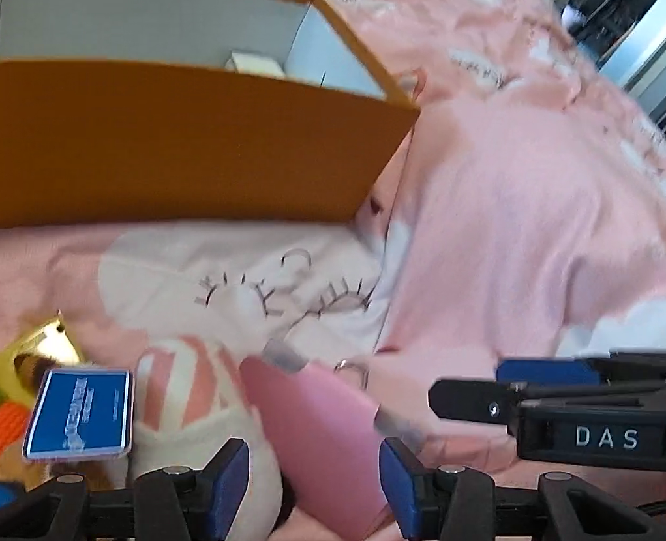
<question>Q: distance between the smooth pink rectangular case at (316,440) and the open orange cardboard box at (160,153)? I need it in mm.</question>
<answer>roughly 186 millimetres</answer>
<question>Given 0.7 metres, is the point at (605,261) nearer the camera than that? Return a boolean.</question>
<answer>true</answer>
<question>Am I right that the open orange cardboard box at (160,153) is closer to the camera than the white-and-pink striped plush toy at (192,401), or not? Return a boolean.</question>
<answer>false</answer>
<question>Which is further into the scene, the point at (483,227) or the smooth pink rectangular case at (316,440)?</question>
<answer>The point at (483,227), it's more distant.</answer>
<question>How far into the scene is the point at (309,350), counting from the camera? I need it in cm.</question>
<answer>Estimated at 32.0 centimetres.</answer>
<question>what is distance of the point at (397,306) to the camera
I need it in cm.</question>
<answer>Around 34.1 centimetres.</answer>
